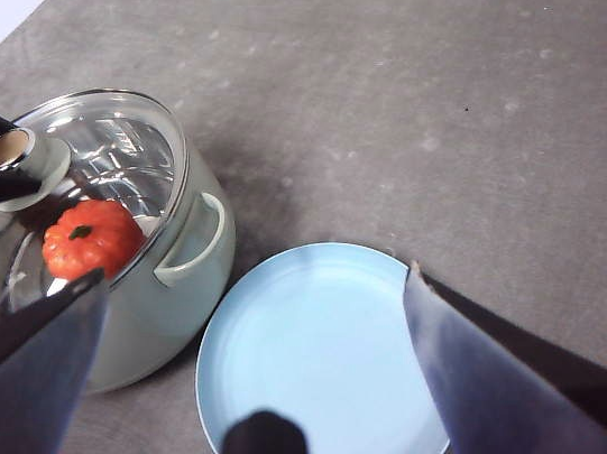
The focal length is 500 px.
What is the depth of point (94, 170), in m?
0.504
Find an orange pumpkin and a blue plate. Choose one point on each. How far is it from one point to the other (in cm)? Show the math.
Orange pumpkin: at (97, 234), depth ≈ 40.6 cm
Blue plate: at (306, 342), depth ≈ 41.2 cm
Offset across the image ≈ 19.0 cm
Depth offset = 41.2 - 40.6 = 0.6 cm
Straight-line distance = √(offset across the image² + depth offset²) = √(19.0² + 0.6²) = 19.0 cm
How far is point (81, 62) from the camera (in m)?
0.782
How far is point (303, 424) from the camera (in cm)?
37.4
